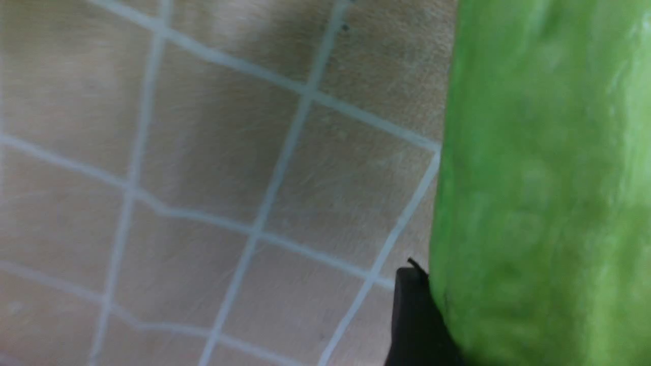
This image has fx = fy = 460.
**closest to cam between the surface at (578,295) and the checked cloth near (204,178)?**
The surface at (578,295).

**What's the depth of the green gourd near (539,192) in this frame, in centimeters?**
7.0 centimeters.

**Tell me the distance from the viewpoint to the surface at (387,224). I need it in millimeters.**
150 millimeters.

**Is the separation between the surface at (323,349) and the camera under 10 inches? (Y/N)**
Y.

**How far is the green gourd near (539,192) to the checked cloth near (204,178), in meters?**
0.104 meters.

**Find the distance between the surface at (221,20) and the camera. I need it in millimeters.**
123 millimeters.

